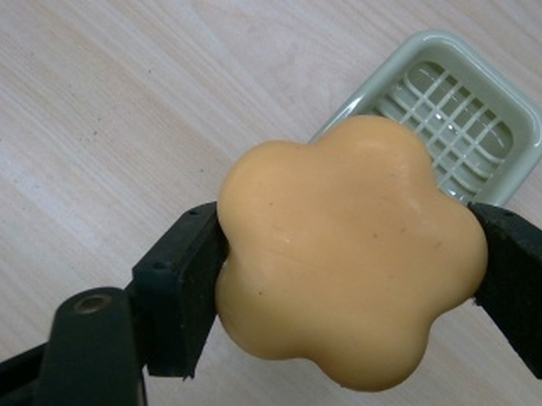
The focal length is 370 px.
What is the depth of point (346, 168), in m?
0.079
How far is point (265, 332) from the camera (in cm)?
7.6
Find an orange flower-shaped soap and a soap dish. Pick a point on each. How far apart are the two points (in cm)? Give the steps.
Orange flower-shaped soap: at (359, 254), depth: about 7.6 cm
Soap dish: at (436, 88), depth: about 19.1 cm
Offset in the image plane: about 8.8 cm
Depth offset = 19.1 - 7.6 = 11.5 cm
Distance = sqrt(offset in the image plane^2 + depth offset^2) = sqrt(8.8^2 + 11.5^2) = 14.5 cm
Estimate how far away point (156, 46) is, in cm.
19.8
